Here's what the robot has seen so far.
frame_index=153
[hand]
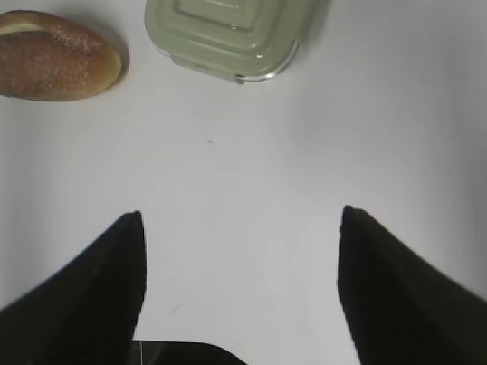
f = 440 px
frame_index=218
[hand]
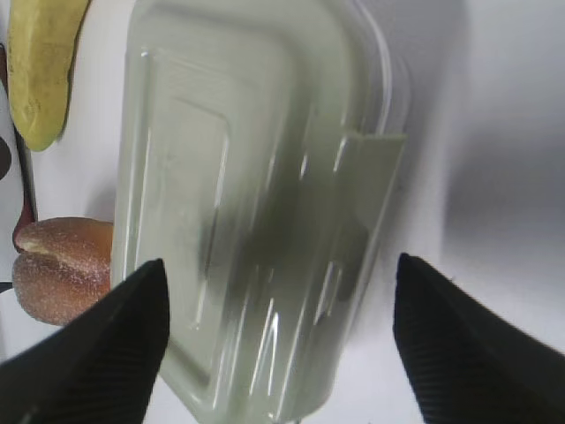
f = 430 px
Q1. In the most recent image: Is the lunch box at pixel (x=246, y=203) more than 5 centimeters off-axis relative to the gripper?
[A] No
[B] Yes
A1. [A] No

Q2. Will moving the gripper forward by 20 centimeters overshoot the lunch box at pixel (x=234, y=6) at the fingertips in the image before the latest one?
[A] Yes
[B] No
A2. [A] Yes

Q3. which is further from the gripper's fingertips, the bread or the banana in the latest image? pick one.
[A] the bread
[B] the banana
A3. [B] the banana

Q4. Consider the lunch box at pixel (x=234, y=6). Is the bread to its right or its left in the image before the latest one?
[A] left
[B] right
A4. [A] left

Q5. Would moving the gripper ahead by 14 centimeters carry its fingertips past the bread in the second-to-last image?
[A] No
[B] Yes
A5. [A] No

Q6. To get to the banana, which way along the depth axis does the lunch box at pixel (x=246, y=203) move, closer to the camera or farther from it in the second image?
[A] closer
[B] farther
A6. [B] farther

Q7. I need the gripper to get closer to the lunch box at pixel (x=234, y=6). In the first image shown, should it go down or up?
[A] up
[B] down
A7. [A] up

